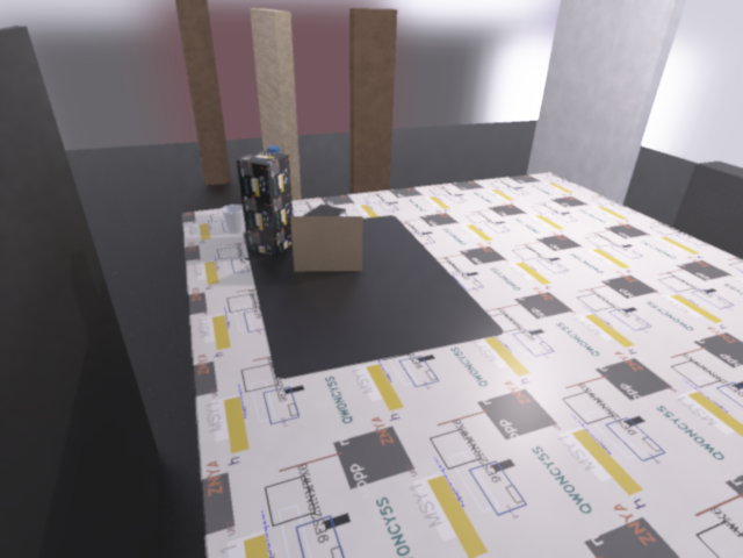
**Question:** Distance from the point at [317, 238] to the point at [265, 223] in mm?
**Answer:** 136

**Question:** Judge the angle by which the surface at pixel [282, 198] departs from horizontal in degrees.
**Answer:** 90

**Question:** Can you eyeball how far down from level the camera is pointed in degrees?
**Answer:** 30

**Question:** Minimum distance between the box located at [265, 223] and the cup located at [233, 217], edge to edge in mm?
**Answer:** 58

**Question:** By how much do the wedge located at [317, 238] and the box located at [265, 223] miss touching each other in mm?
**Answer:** 16

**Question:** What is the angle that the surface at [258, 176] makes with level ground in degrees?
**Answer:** 90

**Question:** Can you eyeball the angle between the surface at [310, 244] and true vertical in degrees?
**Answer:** 0

